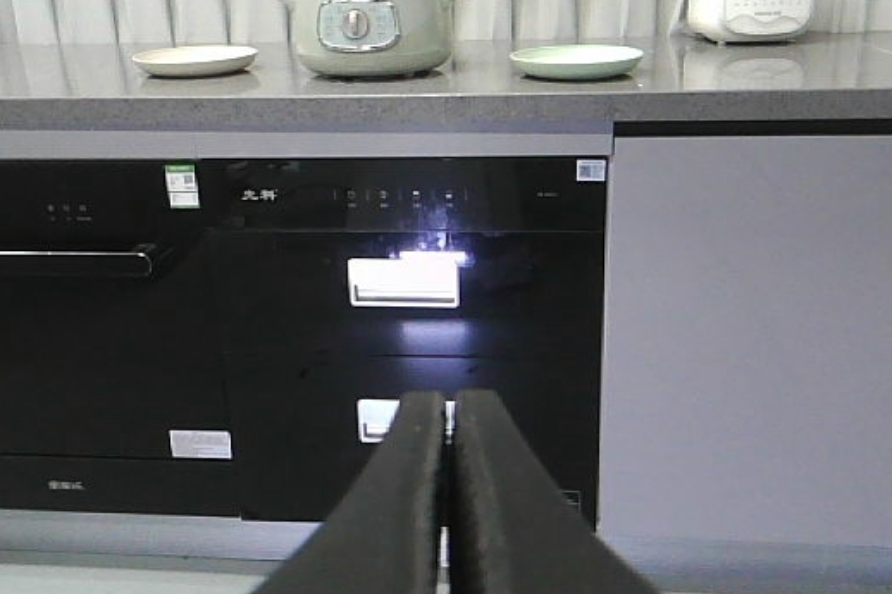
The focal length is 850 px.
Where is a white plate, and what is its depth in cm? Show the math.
Position in the image: (532, 57)
Edges: (514, 61), (638, 61)
Apparent span = 638 − 514 = 124 px
True span ≈ 17.4 cm
Distance = focal length × true span / apparent span = 850 × 17.4 / 124 = 119.3 cm
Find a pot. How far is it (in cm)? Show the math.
Position in the image: (353, 28)
Edges: (291, 32), (449, 26)
Apparent span = √((449 − 291)² + (32 − 26)²) = 158 px
True span ≈ 23.7 cm
Distance = focal length × true span / apparent span = 850 × 23.7 / 158 = 127.5 cm
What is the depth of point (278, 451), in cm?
138.6
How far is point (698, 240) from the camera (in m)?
1.185
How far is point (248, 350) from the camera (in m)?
1.322
